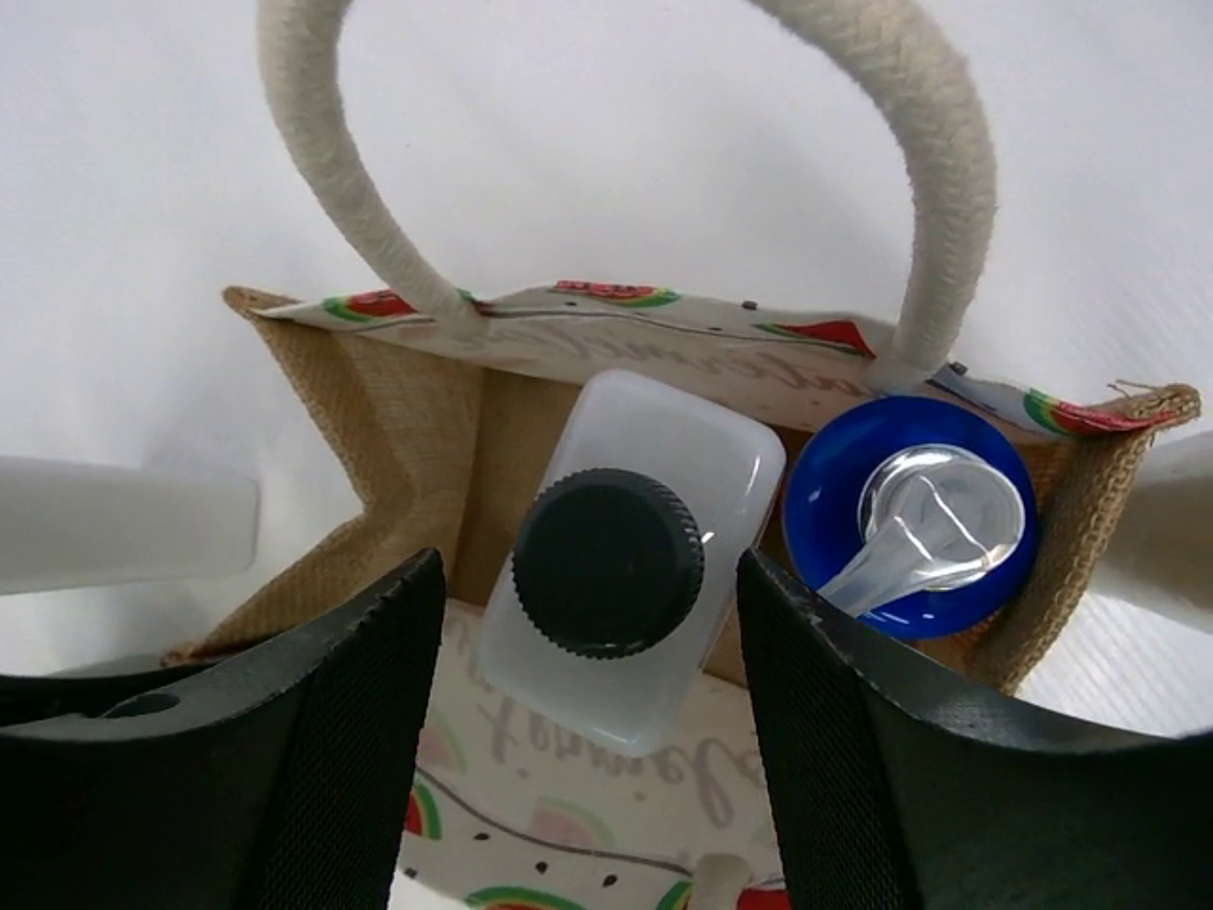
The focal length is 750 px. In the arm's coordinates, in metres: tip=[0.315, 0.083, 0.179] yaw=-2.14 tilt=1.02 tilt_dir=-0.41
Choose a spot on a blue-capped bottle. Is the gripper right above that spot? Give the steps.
Blue-capped bottle: at (844, 505)
Spot straight below the gripper: (587, 562)
Offset right in the picture ≈ 0.052 m
Offset up in the picture ≈ 0.013 m
Picture right, in the arm's axes = (cos(yaw), sin(yaw)) = (cos(-2.14), sin(-2.14)) = (-0.539, -0.842)
Picture up, in the arm's axes = (-sin(yaw), cos(yaw)) = (0.842, -0.539)
Move = offset right × picture right + offset up × picture up = 0.052 × (-0.539, -0.842) + 0.013 × (0.842, -0.539) = (-0.017, -0.051) m
New position = tip + move = (0.315, 0.083) + (-0.017, -0.051) = (0.298, 0.032) m
Distance to move = √((-0.017)² + (-0.051)²) = 0.054 m
Lined up (within 0.02 m)? 0.054 ≥ 0.02, so no
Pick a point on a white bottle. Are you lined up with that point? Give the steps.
White bottle: at (654, 455)
Spot straight below the gripper: (587, 562)
Offset right in the picture ≈ 0.012 m
Offset up in the picture ≈ 0.022 m
Picture right, in the arm's axes = (cos(yaw), sin(yaw)) = (cos(-2.14), sin(-2.14)) = (-0.539, -0.842)
Picture up, in the arm's axes = (-sin(yaw), cos(yaw)) = (0.842, -0.539)
Move = offset right × picture right + offset up × picture up = 0.012 × (-0.539, -0.842) + 0.022 × (0.842, -0.539) = (0.012, -0.022) m
New position = tip + move = (0.315, 0.083) + (0.012, -0.022) = (0.327, 0.061) m
Distance to move = √(0.012² + (-0.022)²) = 0.025 m
Lined up (within 0.02 m)? 0.025 ≥ 0.02, so no
